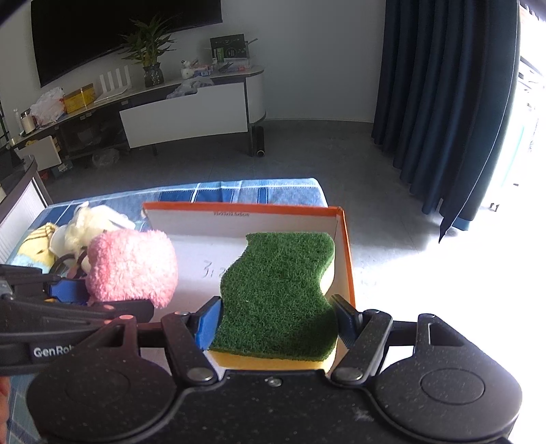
depth check: moving the green sponge to the blue checked cloth at (279, 191), does it go closer to the camera or farther from it?
Answer: farther
To place the green sponge at the blue checked cloth at (279, 191), would a person move it down or up in the picture?
Answer: up
Can you confirm whether the green sponge is wider than 100 millimetres?
Answer: nope
